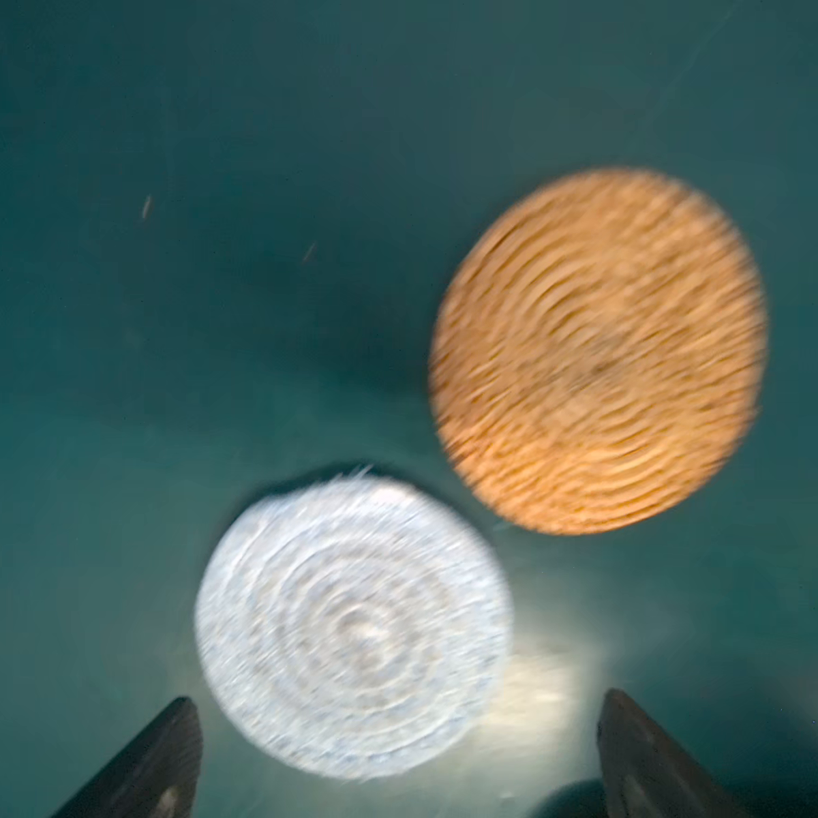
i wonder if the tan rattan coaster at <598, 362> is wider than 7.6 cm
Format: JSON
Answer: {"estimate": true}
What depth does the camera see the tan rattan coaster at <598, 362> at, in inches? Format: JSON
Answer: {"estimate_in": 5.8}
